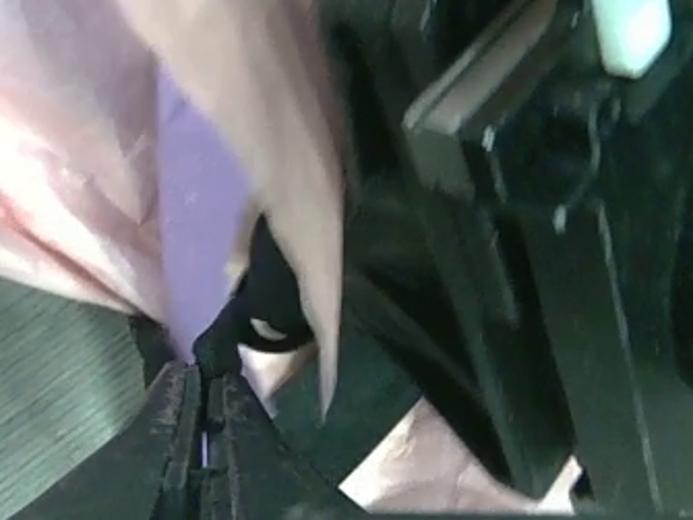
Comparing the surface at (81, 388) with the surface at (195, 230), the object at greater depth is the surface at (81, 388).
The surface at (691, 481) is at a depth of 13.3 cm.
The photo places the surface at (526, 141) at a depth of 8.7 cm.
